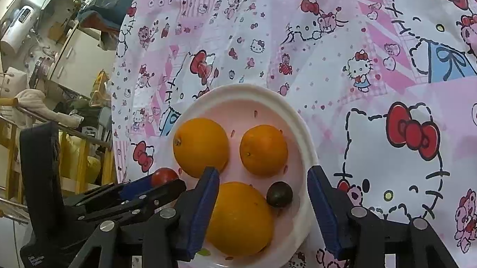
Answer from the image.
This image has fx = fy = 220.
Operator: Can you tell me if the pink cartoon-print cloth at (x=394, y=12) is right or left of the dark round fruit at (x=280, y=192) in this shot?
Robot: right
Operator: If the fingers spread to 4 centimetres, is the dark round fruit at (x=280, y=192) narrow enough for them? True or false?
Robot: true
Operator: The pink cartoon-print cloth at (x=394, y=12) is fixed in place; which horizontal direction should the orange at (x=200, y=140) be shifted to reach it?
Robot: right
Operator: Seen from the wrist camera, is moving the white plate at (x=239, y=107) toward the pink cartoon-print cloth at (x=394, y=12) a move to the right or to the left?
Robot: right
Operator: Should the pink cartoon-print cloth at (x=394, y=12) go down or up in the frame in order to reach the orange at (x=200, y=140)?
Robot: down
